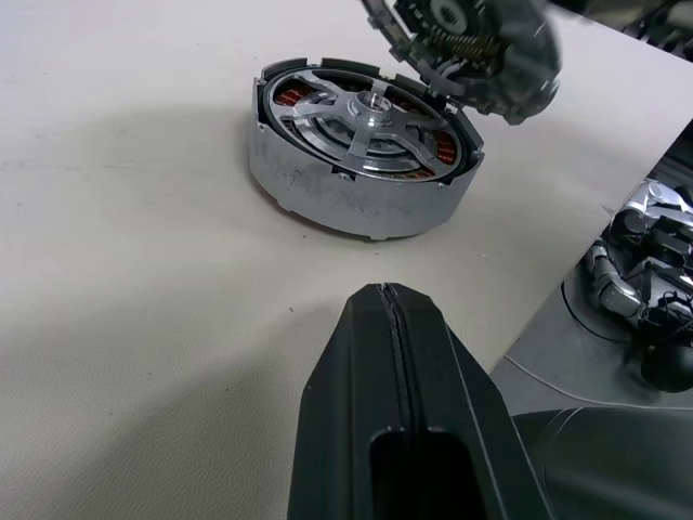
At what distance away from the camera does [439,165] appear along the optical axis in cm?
16.4

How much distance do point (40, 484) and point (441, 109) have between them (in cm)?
18.7

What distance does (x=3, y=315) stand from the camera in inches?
4.41

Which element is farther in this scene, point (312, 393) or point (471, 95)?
point (471, 95)

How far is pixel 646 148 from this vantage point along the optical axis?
0.281 m

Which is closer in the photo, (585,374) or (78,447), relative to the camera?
(78,447)

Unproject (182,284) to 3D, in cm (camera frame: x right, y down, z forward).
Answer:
(-5.0, 0.7, 13.0)

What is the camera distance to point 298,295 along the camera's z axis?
5.45 inches

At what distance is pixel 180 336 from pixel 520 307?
0.385 ft

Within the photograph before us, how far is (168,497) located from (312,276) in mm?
76

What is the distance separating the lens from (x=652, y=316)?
89.9cm

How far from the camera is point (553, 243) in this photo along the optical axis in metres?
0.188

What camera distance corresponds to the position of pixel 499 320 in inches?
5.91

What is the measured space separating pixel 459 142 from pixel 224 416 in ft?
0.452

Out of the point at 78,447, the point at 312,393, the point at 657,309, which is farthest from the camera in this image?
the point at 657,309

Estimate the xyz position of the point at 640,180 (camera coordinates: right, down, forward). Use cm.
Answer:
(17.5, -4.8, 24.9)

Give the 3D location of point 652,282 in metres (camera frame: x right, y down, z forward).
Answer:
(0.679, 0.046, 0.927)

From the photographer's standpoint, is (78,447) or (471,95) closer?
(78,447)

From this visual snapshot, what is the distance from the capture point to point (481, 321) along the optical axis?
148mm

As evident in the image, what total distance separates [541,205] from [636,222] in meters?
1.020

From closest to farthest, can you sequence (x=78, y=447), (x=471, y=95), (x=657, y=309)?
1. (x=78, y=447)
2. (x=471, y=95)
3. (x=657, y=309)

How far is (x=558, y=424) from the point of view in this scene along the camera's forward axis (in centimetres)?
30.6
